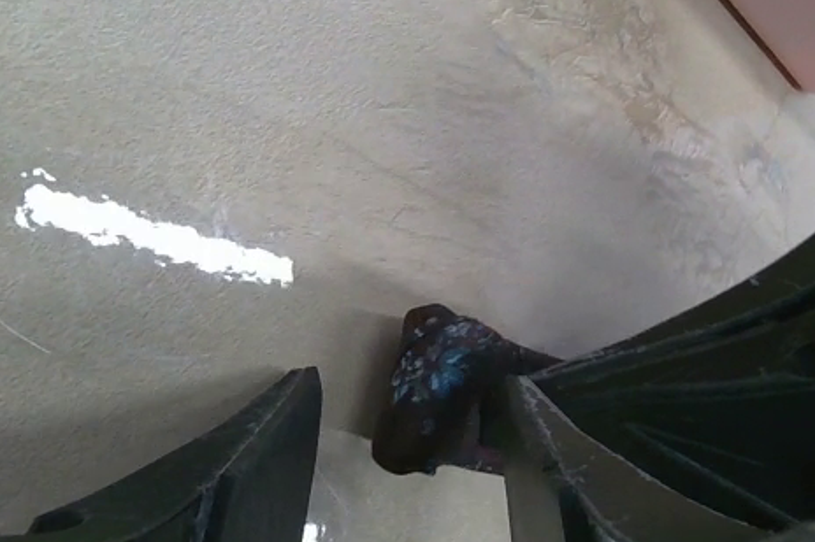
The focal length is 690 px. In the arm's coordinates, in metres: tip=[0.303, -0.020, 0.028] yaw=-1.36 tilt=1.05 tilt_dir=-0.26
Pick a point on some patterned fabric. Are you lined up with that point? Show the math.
Patterned fabric: at (454, 358)
Going straight down, the gripper lands at: (409, 388)
Offset right in the picture ≈ 0.008 m
Offset up in the picture ≈ 0.007 m
Picture right, in the arm's axes = (cos(yaw), sin(yaw)) = (cos(-1.36), sin(-1.36)) = (0.209, -0.978)
Picture up, in the arm's axes = (-sin(yaw), cos(yaw)) = (0.978, 0.209)
Move = offset right × picture right + offset up × picture up = 0.008 × (0.209, -0.978) + 0.007 × (0.978, 0.209) = (0.009, -0.006) m
New position = tip + move = (0.303, -0.020) + (0.009, -0.006) = (0.312, -0.026) m
Distance to move = √(0.009² + (-0.006)²) = 0.011 m
Lined up (within 0.02 m)? 0.011 < 0.02, so yes
